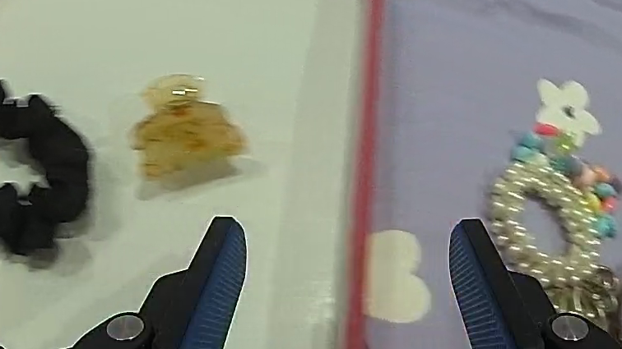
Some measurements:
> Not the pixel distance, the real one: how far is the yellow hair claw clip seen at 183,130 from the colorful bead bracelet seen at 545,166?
16.6 centimetres
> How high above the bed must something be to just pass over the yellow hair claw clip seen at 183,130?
2.4 centimetres
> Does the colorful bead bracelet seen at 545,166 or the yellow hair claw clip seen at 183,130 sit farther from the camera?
the colorful bead bracelet
